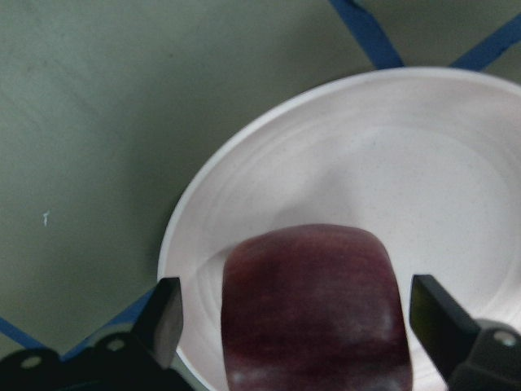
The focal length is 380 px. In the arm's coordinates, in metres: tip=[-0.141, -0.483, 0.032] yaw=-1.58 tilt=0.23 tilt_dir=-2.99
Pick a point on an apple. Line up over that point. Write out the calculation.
Apple: pixel (312, 318)
Where the gripper would land: (294, 286)
Error right in the picture ≈ 0.002 m
Error up in the picture ≈ 0.018 m, ignoring height (the point only appears below the landing spot because of the viewpoint)
Picture right, in the arm's axes = (cos(yaw), sin(yaw)) = (cos(-1.58), sin(-1.58)) = (-0.009, -1.000)
Picture up, in the arm's axes = (-sin(yaw), cos(yaw)) = (1.000, -0.009)
Move = error right * picture right + error up * picture up = 0.002 * (-0.009, -1.000) + 0.018 * (1.000, -0.009) = (0.018, -0.002) m
New position = tip + move = (-0.141, -0.483) + (0.018, -0.002) = (-0.123, -0.485) m
Distance to move = sqrt(0.018^2 + (-0.002)^2) = 0.018 m
Already lined up (within 0.02 m)? 0.018 < 0.02, so yes
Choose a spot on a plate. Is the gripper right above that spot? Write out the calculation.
Plate: pixel (405, 154)
Where the gripper would land: (294, 286)
Error right in the picture ≈ 0.050 m
Error up in the picture ≈ 0.047 m
Picture right, in the arm's axes = (cos(yaw), sin(yaw)) = (cos(-1.58), sin(-1.58)) = (-0.009, -1.000)
Picture up, in the arm's axes = (-sin(yaw), cos(yaw)) = (1.000, -0.009)
Move = error right * picture right + error up * picture up = 0.050 * (-0.009, -1.000) + 0.047 * (1.000, -0.009) = (0.047, -0.050) m
New position = tip + move = (-0.141, -0.483) + (0.047, -0.050) = (-0.094, -0.533) m
Distance to move = sqrt(0.047^2 + (-0.050)^2) = 0.069 m
Lined up (within 0.02 m)? 0.069 >= 0.02, so no
